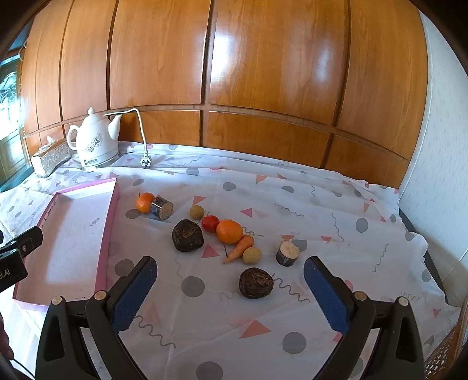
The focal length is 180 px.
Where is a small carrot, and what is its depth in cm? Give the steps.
Location: (240, 248)
Edges: (231, 261), (251, 236)
Span in pixels = √((251 - 231)² + (261 - 236)²) = 32 px
Actual span ≈ 5.0 cm
Distance from the camera = focal length × actual span / span in pixels = 180 × 5.0 / 32 = 28.1 cm
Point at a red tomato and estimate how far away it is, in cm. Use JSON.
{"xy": [210, 224], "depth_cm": 28.9}
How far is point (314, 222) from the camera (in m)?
0.346
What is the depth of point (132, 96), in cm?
45.7
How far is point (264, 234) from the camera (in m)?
0.307
